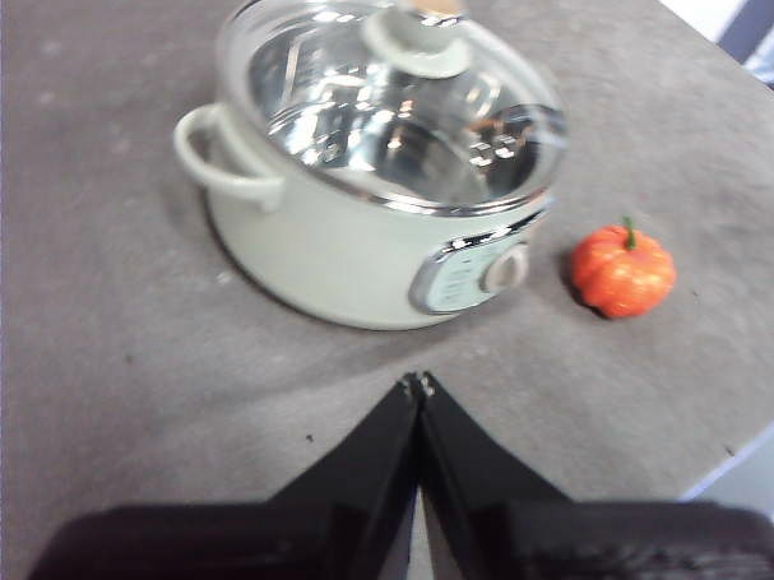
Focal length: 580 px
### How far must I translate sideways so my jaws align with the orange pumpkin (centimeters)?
Right 16.9 cm.

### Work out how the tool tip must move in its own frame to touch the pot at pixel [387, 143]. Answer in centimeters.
Left 2.7 cm; up 0.3 cm; forward 39.7 cm.

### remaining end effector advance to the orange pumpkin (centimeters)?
32.8 cm.

